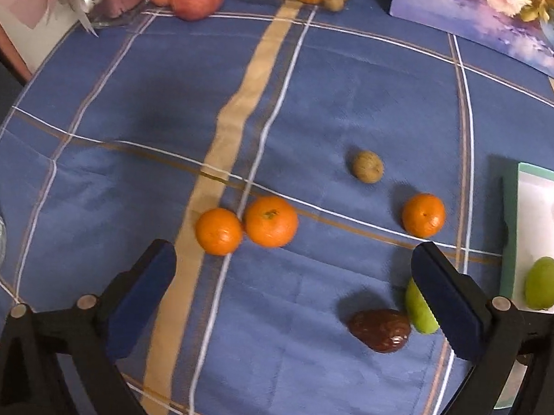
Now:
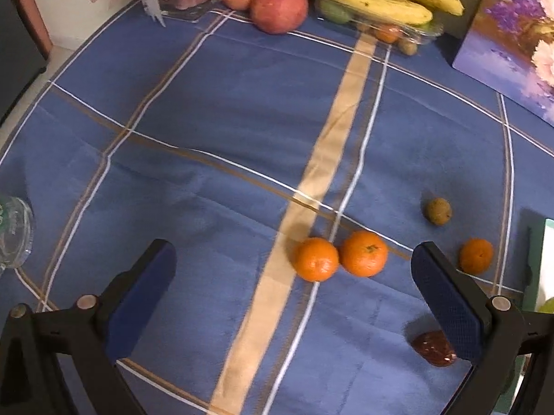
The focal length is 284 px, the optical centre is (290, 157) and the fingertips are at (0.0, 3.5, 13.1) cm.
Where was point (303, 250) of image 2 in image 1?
[201, 221]
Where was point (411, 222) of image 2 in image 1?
[334, 183]
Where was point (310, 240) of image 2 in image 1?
[209, 211]
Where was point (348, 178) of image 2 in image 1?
[255, 144]
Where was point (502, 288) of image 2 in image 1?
[471, 252]
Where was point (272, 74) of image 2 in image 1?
[189, 57]
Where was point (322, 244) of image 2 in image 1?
[218, 214]
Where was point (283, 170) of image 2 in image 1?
[191, 146]
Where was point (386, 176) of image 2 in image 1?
[301, 136]
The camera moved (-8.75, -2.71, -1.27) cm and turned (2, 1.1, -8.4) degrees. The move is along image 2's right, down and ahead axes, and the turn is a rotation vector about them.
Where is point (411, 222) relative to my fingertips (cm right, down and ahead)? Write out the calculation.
Match in image 1: (334, 183)
Lens distortion: too large to triangulate
Estimated depth ≈ 24.9 cm
Right of the camera ≈ 11.6 cm
Down from the camera ≈ 6.2 cm
Offset = (right, down, depth) - fingertips = (11.6, 6.2, 24.9) - (0.0, 3.5, 13.1) = (11.6, 2.7, 11.8) cm
Between the fingers? no
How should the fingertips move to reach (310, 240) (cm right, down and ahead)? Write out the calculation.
Match in image 1: (209, 211)
Lens distortion: small
Without the rotation = (209, 211) rotated by (-2, -1.1, 8.4) degrees = (195, 209)
Shift in x = 195 - 310 = -115 px
Pixels from centre = 195 - 290 = -95 px
Depth = (focal length · move right - pixels from centre · move ahead) / shift = (284 · (-8.75) - (-95) · (-1.27)) / (-115) = (-2485 - 120.65) / (-115) = -2605.65 / (-115) = 22.7 cm
Right of the camera ≈ 1.6 cm
Down from the camera ≈ 6.8 cm
Offset = (right, down, depth) - fingertips = (1.6, 6.8, 22.7) - (0.0, 3.5, 13.1) = (1.6, 3.3, 9.6) cm
Between the fingers? no
